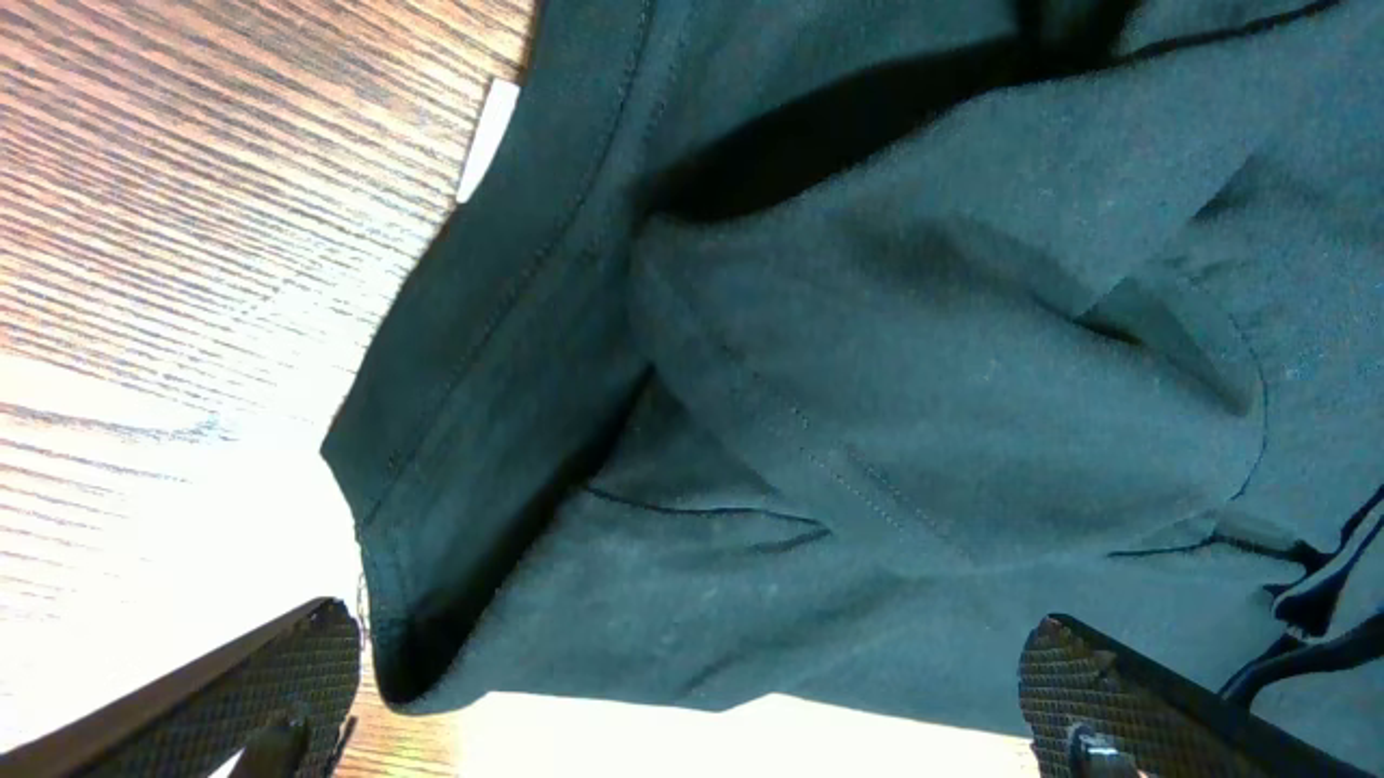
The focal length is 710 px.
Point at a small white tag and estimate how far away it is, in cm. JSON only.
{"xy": [502, 96], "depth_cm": 13.6}
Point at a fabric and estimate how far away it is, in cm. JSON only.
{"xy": [872, 368], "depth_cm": 16.2}
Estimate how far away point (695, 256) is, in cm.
14.8
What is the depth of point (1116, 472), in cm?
20.4
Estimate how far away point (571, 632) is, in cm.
20.8
